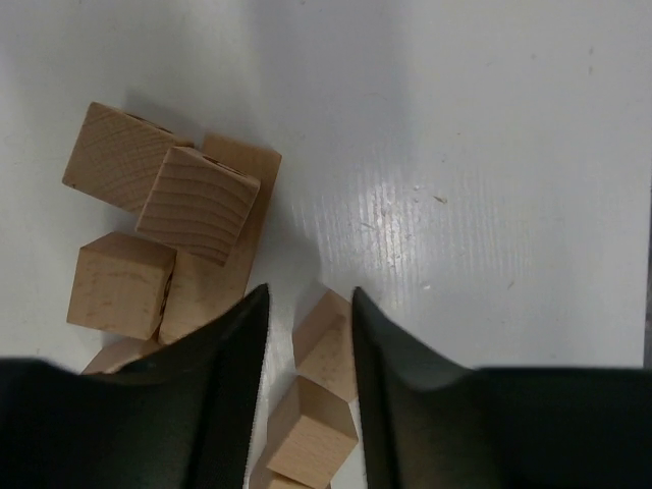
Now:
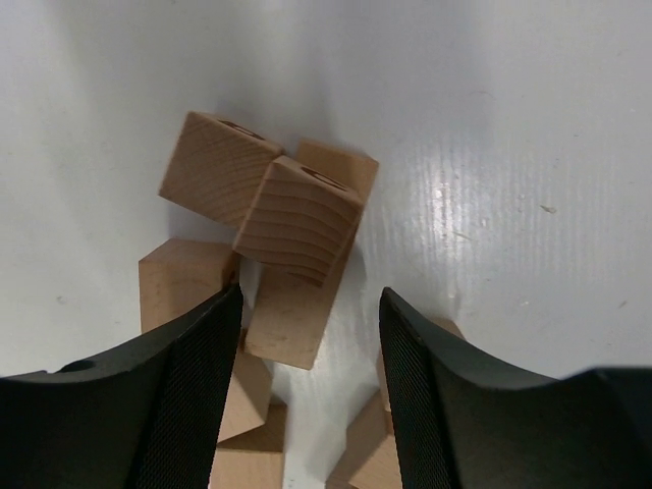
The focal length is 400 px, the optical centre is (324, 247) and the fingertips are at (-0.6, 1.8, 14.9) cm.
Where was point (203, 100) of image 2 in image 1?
[119, 99]
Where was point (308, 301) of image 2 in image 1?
[220, 286]
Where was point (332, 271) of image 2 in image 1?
[233, 251]
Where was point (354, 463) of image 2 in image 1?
[272, 448]
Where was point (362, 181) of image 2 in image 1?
[265, 172]
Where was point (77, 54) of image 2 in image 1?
out of view
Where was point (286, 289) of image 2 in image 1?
[198, 276]
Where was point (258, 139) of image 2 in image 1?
[165, 131]
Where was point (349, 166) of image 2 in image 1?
[254, 158]
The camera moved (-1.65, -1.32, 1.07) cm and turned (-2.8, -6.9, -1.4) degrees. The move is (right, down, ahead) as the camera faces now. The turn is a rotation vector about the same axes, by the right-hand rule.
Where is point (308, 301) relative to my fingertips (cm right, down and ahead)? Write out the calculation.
Same point in image 1: (220, 286)
Lens distortion: small
With the camera's turn undone = (220, 286) rotated by (2.8, 6.9, 1.4) degrees = (270, 264)
Parallax in x = 270 - 308 = -38 px
Pixels from centre = 270 - 324 = -54 px
Depth = (focal length * move right - pixels from centre * move ahead) / parallax = (400 * (-1.65) - (-54) * 1.07) / (-38) = (-660 - (-57.78)) / (-38) = -602.22 / (-38) = 15.8 cm
Right of the camera = (x - centre x) * depth / focal length = (308 - 324) * 15.8 / 400 = -0.6 cm
Down from the camera = (y - centre y) * depth / focal length = (301 - 247) * 15.8 / 400 = 2.1 cm
Offset = (right, down, depth) - fingertips = (-0.6, 2.1, 15.8) - (-0.6, 1.8, 14.9) = (0.0, 0.3, 0.9) cm
Between the fingers? yes
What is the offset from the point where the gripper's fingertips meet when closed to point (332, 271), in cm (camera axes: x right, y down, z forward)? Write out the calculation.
Same point in image 1: (233, 251)
Lens distortion: small
With the camera's turn undone = (233, 251) rotated by (2.8, 6.9, 1.4) degrees = (283, 230)
Parallax in x = 283 - 332 = -49 px
Pixels from centre = 283 - 324 = -41 px
Depth = (focal length * move right - pixels from centre * move ahead) / parallax = (400 * (-1.65) - (-41) * 1.07) / (-49) = (-660 - (-43.87)) / (-49) = -616.13 / (-49) = 12.6 cm
Right of the camera = (x - centre x) * depth / focal length = (332 - 324) * 12.6 / 400 = 0.3 cm
Down from the camera = (y - centre y) * depth / focal length = (271 - 247) * 12.6 / 400 = 0.8 cm
Offset = (right, down, depth) - fingertips = (0.3, 0.8, 12.6) - (-0.6, 1.8, 14.9) = (0.9, -1.0, -2.3) cm
Between the fingers? no
